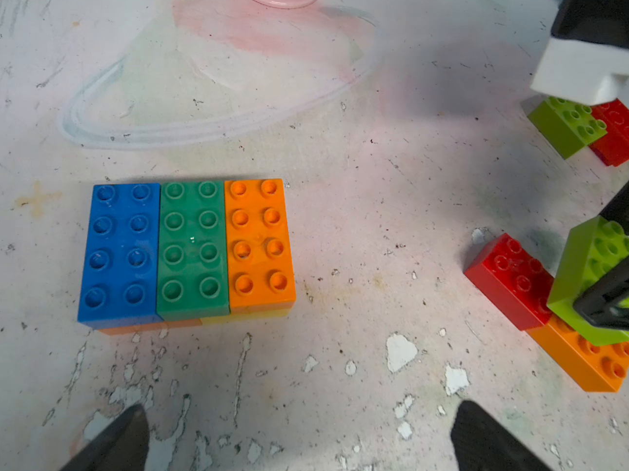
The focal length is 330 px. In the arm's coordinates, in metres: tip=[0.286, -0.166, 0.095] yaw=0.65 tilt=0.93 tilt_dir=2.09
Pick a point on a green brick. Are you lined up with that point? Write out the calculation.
Green brick: at (192, 229)
Where the gripper would land, going straight down: (271, 399)
Gap right in the image ≈ -0.045 m
Gap up in the image ≈ 0.071 m
Image right, in the arm's axes = (cos(yaw), sin(yaw)) = (cos(0.65), sin(0.65)) = (0.796, 0.605)
Image up, in the arm's axes = (-sin(yaw), cos(yaw)) = (-0.605, 0.796)
Move = gap right · image right + gap up · image up = -0.045 · (0.796, 0.605) + 0.071 · (-0.605, 0.796) = (-0.079, 0.029) m
Target = tip + move = (0.286, -0.166) + (-0.079, 0.029) = (0.207, -0.137) m
Distance to move = √((-0.079)² + 0.029²) = 0.084 m
Lined up (within 0.02 m)? 0.084 ≥ 0.02, so no
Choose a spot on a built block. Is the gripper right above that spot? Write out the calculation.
Built block: at (261, 276)
Where the gripper would land, going straight down: (271, 399)
Gap right in the image ≈ -0.011 m
Gap up in the image ≈ 0.050 m
Image right, in the arm's axes = (cos(yaw), sin(yaw)) = (cos(0.65), sin(0.65)) = (0.796, 0.605)
Image up, in the arm's axes = (-sin(yaw), cos(yaw)) = (-0.605, 0.796)
Move = gap right · image right + gap up · image up = -0.011 · (0.796, 0.605) + 0.050 · (-0.605, 0.796) = (-0.039, 0.033) m
Target = tip + move = (0.286, -0.166) + (-0.039, 0.033) = (0.247, -0.133) m
Distance to move = √((-0.039)² + 0.033²) = 0.051 m
Lined up (within 0.02 m)? 0.051 ≥ 0.02, so no
